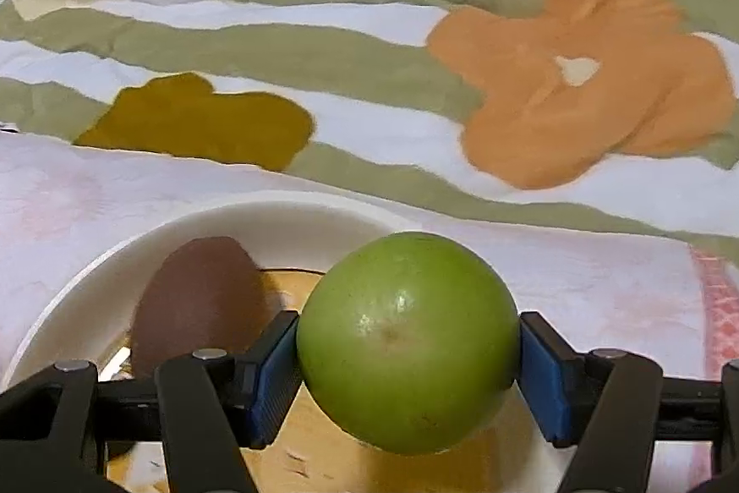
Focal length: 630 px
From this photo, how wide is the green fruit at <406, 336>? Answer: 1.7 inches
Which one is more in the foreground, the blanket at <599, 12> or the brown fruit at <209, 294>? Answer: the brown fruit
